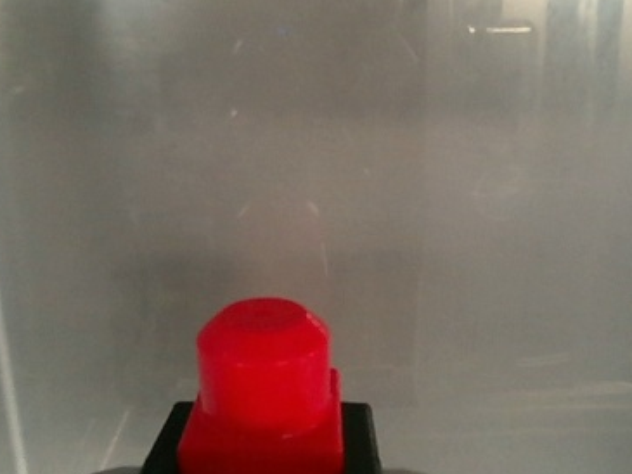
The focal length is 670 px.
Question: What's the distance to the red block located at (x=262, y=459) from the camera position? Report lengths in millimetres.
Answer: approximately 128 mm

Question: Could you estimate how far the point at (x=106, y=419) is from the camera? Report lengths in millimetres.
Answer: approximately 196 mm

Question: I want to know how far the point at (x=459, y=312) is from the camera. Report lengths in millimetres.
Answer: approximately 187 mm

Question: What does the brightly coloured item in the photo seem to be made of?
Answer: Plastic

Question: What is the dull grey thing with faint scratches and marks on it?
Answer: It is a smooth, slightly shiny surface that fills the background.

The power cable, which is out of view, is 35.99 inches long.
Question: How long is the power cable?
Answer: The power cable is 35.99 inches long.

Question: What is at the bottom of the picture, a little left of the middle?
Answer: A red piece with a rounded top

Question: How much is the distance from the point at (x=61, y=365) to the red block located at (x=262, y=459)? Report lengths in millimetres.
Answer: approximately 87 mm

